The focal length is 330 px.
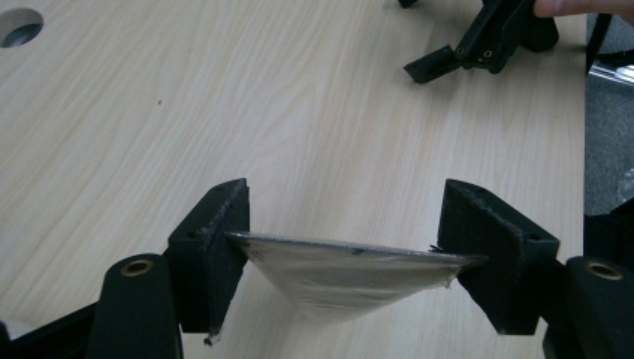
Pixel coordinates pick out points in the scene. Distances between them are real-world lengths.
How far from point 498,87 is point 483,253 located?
0.887 ft

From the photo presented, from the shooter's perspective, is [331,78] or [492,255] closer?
[492,255]

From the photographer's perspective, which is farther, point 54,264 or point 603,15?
point 603,15

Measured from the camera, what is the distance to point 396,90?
0.290 m

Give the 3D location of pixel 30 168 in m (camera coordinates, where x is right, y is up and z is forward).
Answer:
(-0.219, 0.009, 0.246)

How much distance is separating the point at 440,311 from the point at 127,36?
1.153 ft

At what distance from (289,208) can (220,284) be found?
0.167 meters

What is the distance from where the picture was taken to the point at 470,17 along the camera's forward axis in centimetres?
32.9

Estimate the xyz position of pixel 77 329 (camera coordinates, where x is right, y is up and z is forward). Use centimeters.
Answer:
(-4.6, -2.9, 6.2)

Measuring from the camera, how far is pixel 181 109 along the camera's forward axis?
0.891 ft

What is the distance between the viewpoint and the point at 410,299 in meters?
0.221

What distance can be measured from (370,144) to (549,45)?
201 millimetres

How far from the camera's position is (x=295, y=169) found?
0.255 meters

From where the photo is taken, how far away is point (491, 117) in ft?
0.928

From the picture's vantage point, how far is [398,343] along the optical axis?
8.28 inches

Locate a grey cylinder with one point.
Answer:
(352,274)

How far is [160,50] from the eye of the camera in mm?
295

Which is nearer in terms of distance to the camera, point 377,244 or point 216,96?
point 377,244
